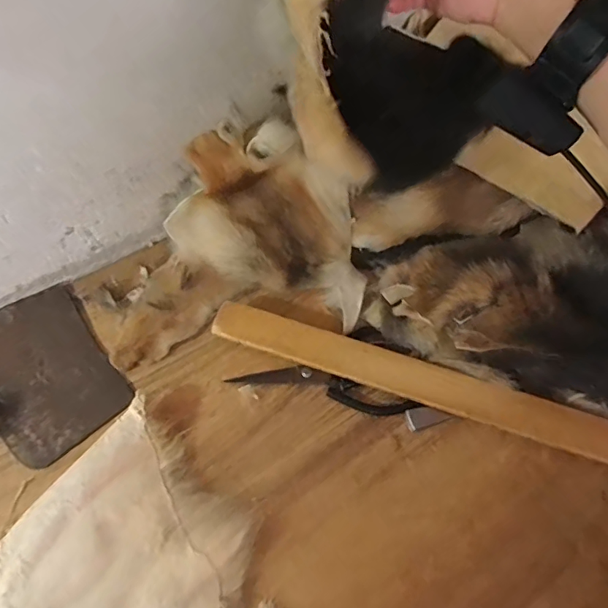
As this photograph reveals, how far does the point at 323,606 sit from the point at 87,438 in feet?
0.979

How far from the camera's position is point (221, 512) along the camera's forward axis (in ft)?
1.511

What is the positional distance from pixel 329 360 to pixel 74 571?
315 mm

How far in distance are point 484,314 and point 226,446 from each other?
12.11 inches

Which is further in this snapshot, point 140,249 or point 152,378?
point 140,249

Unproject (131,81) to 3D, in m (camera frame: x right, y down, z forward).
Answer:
(-0.171, -0.221, 0.497)

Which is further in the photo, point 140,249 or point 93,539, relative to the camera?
point 140,249

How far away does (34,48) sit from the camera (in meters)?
0.431

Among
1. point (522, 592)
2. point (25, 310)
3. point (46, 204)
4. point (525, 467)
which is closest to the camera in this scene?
point (522, 592)

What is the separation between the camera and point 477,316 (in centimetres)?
49.9

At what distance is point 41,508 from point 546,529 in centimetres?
48.9

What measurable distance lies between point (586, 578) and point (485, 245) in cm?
35.7

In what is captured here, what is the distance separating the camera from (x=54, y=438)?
1.705ft

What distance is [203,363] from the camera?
567mm

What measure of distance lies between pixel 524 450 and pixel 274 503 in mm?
262

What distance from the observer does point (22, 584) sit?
436mm

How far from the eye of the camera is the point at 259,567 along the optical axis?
0.441 m

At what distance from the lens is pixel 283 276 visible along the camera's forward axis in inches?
23.65

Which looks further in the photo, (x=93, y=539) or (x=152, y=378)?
(x=152, y=378)

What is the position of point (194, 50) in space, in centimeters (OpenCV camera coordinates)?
(-10.9, -25.5, 50.0)

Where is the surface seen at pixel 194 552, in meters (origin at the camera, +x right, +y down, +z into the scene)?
(-0.099, 0.227, 0.433)

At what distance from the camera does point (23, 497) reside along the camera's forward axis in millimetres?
491

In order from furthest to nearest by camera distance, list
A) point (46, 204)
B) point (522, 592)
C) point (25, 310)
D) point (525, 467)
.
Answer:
point (25, 310) > point (46, 204) > point (525, 467) > point (522, 592)
